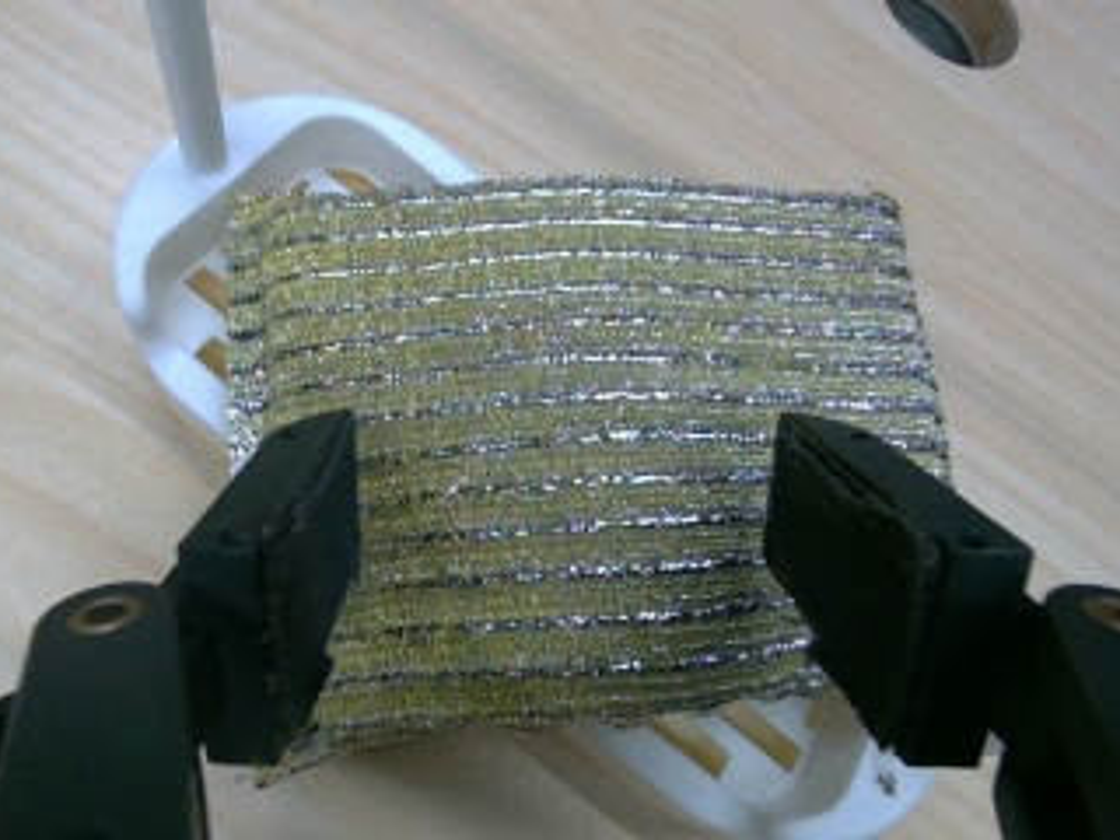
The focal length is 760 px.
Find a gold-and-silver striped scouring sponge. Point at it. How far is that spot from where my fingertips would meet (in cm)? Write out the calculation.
Where the fingertips would meet: pixel (558, 478), depth ~ 11.2 cm
Gold-and-silver striped scouring sponge: pixel (565, 330), depth ~ 10.8 cm
Forward = object depth - fingertip depth = 10.8 - 11.2 = -0.4 cm
Right of the fingertips ~ 0.1 cm
Down from the fingertips ~ -2.1 cm
Distance = sqrt(forward**2 + right**2 + down**2) = sqrt((-0.4)**2 + 0.1**2 + (-2.1)**2) = 2.1 cm
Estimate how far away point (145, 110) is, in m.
0.159
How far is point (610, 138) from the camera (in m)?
0.186
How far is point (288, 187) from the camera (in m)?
0.143
